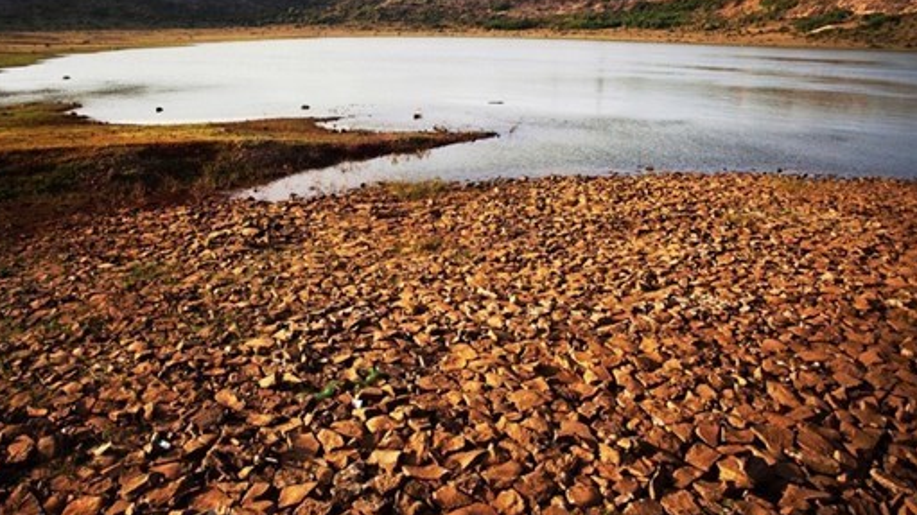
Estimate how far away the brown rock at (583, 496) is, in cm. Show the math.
Opposite edges: (565, 495), (601, 495)
Real size: about 35.1 cm
Size in the image = 601 - 565 = 36 px
Focal length: about 620 px
Depth = focal length * real size / size in the image = 620 * 35.1 / 36 = 604.5 cm
